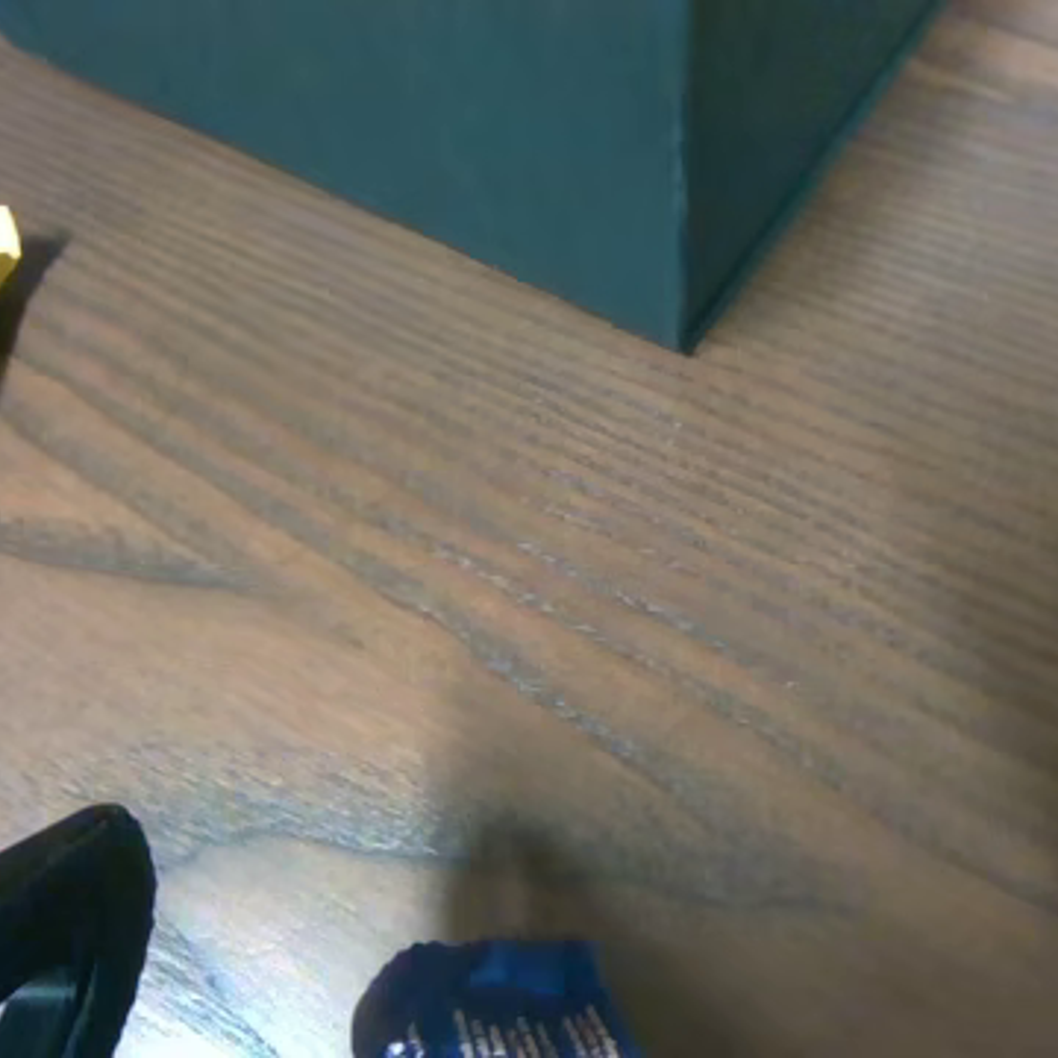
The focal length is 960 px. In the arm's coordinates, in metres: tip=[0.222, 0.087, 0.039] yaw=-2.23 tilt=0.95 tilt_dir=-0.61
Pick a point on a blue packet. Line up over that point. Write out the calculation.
Blue packet: at (498, 997)
Going straight down, the gripper lands at: (626, 935)
Gap right in the picture ≈ -0.015 m
Gap up in the picture ≈ -0.009 m
Picture right, in the arm's axes = (cos(yaw), sin(yaw)) = (cos(-2.23), sin(-2.23)) = (-0.612, -0.790)
Picture up, in the arm's axes = (-sin(yaw), cos(yaw)) = (0.790, -0.612)
Move = gap right × picture right + gap up × picture up = -0.015 × (-0.612, -0.790) + (-0.009) × (0.790, -0.612) = (0.002, 0.017) m
Goal = tip + move = (0.222, 0.087) + (0.002, 0.017) = (0.224, 0.104) m
Length of the move = √(0.002² + 0.017²) = 0.017 m
Lined up before the move (within 0.02 m)? 0.017 < 0.02, so yes
